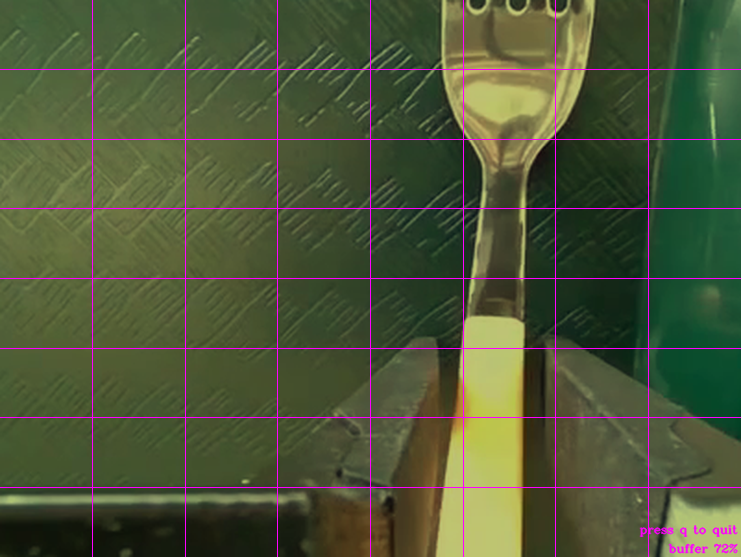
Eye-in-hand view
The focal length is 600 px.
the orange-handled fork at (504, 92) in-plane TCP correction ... 0.00 m to the right, 0.05 m up.
